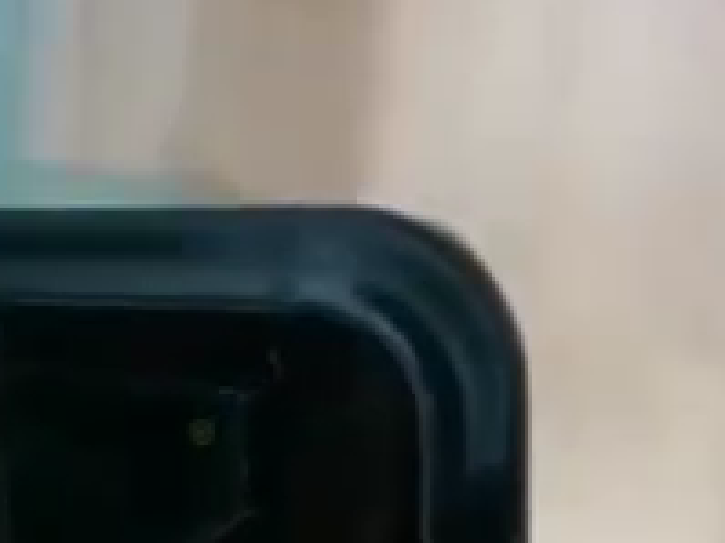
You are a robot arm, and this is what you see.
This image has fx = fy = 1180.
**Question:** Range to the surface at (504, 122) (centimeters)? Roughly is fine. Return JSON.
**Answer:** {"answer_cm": 29}

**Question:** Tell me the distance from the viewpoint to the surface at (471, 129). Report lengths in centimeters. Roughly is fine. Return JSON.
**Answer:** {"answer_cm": 29}

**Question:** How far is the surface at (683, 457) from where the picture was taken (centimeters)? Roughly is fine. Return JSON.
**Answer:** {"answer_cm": 28}

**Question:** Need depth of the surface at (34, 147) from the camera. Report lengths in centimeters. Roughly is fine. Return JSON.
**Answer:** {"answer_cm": 32}

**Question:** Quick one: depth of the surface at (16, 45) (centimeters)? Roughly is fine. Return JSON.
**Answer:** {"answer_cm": 32}

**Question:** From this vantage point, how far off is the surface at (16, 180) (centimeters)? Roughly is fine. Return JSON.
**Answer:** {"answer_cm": 32}

